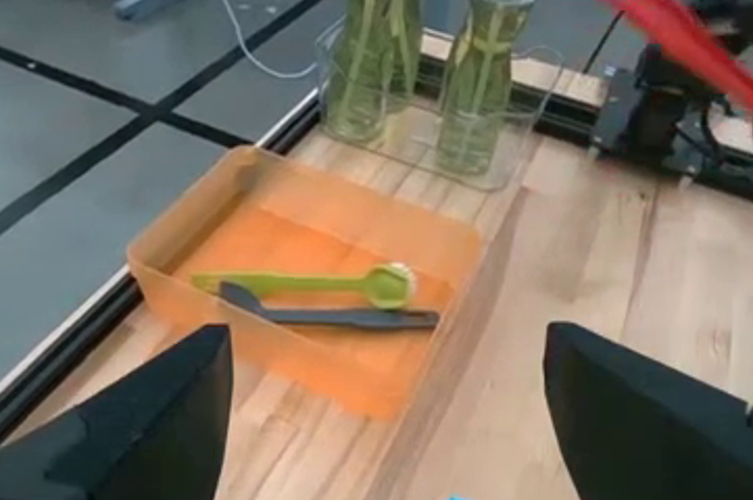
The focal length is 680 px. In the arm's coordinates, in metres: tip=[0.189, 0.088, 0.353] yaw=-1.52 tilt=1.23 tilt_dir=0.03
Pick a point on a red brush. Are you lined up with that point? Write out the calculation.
Red brush: at (658, 15)
Spot straight below the gripper: below the image
Gap right in the image ≈ 0.143 m
Gap up in the image ≈ 0.237 m
Image right, in the arm's axes = (cos(yaw), sin(yaw)) = (cos(-1.52), sin(-1.52)) = (0.051, -0.999)
Image up, in the arm's axes = (-sin(yaw), cos(yaw)) = (0.999, 0.051)
Move = gap right × image right + gap up × image up = 0.143 × (0.051, -0.999) + 0.237 × (0.999, 0.051) = (0.244, -0.131) m
Target = tip + move = (0.189, 0.088) + (0.244, -0.131) = (0.433, -0.043) m
Distance to move = √(0.244² + (-0.131)²) = 0.277 m
Lined up (within 0.02 m)? 0.277 ≥ 0.02, so no
